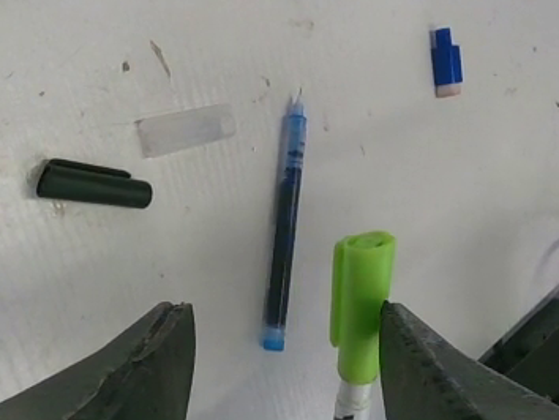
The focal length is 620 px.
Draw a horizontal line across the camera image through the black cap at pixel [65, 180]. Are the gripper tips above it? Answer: no
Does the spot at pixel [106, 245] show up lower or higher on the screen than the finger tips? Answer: higher
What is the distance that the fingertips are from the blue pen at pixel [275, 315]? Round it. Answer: roughly 14 centimeters
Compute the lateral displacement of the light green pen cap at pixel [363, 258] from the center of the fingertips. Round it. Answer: right: 2 centimeters
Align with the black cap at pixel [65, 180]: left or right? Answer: left
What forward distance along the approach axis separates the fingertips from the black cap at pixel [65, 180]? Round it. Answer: roughly 7 centimeters
